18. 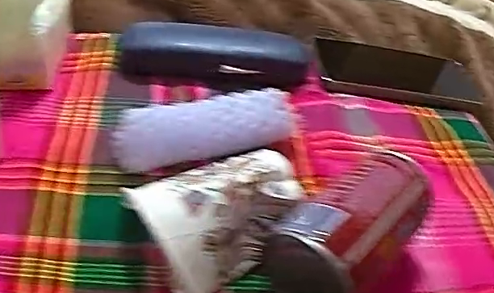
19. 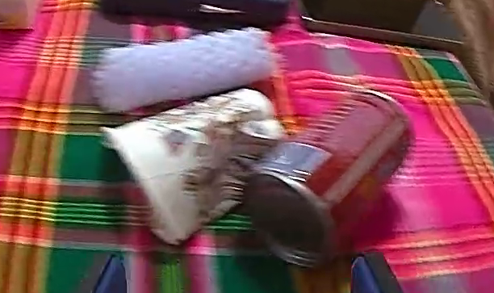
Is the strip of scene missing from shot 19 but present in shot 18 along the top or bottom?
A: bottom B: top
B: top
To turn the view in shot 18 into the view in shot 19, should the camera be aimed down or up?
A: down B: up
A: down
